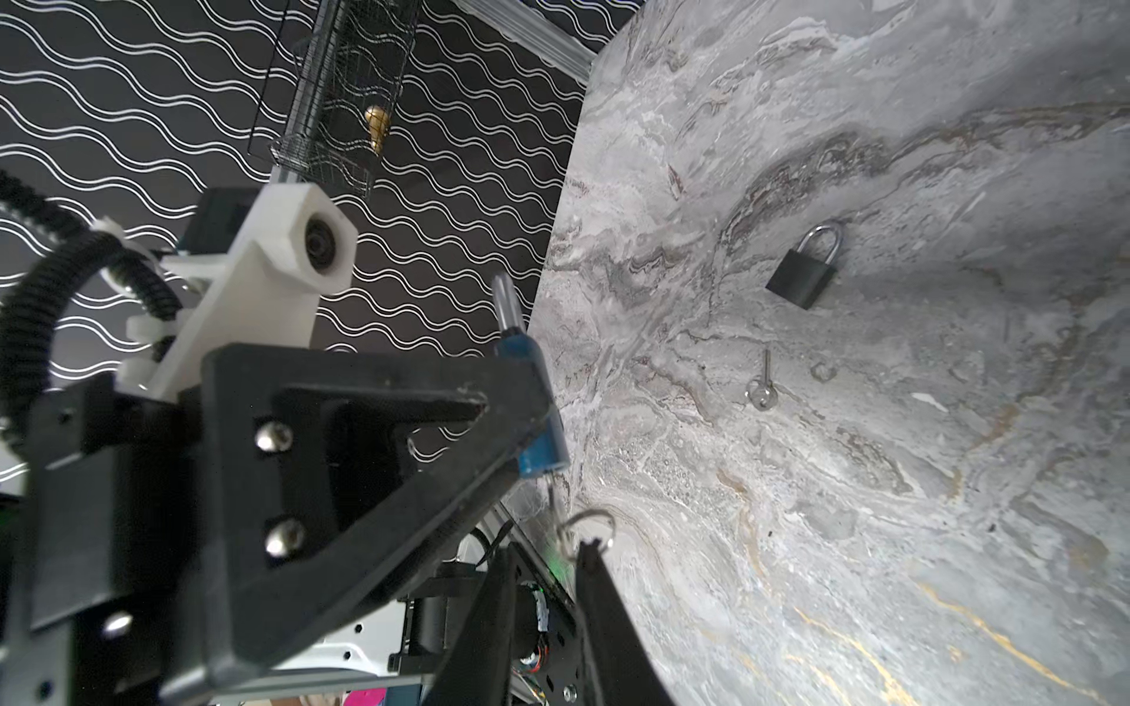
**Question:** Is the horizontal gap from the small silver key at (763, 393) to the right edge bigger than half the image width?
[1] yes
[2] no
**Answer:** 2

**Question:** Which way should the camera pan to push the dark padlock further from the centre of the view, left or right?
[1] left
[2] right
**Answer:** 1

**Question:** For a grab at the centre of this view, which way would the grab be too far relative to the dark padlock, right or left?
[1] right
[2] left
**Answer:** 2

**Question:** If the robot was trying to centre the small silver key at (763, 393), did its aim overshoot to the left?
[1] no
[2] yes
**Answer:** 2

